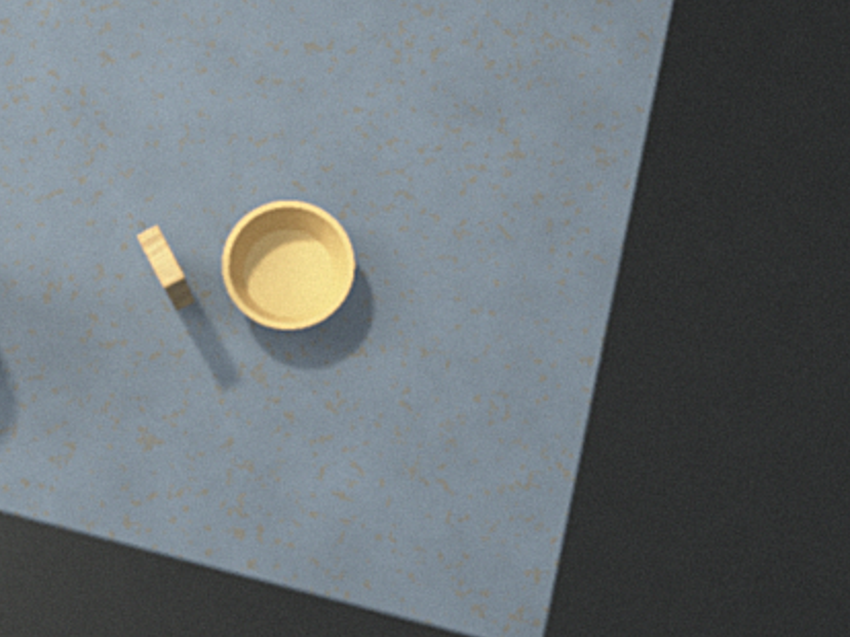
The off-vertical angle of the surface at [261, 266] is 90°.
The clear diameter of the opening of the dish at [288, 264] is 3.2 inches.
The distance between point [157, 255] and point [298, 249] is 4.6 inches.
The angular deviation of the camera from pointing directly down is 13°.
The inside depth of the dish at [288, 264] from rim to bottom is 1.0 inches.
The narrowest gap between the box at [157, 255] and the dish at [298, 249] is 0.9 inches.
